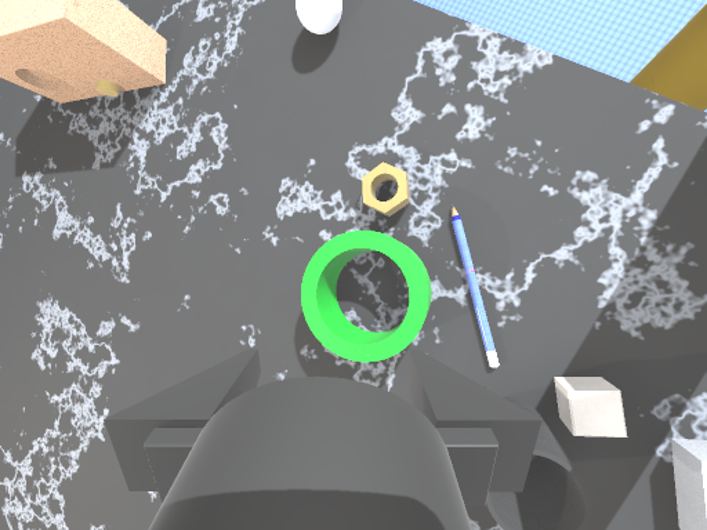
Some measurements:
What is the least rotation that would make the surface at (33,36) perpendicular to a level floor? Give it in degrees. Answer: 0
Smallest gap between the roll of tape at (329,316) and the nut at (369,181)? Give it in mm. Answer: 19
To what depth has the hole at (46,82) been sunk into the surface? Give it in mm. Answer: 12
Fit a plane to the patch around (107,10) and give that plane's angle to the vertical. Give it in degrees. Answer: 0
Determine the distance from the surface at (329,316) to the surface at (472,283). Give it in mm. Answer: 124
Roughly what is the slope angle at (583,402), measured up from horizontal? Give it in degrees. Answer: 0
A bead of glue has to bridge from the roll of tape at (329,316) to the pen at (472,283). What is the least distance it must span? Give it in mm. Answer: 30
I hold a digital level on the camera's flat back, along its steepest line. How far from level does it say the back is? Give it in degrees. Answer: 17
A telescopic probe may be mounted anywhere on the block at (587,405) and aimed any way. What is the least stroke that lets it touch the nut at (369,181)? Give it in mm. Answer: 185
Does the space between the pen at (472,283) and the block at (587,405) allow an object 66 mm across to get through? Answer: No
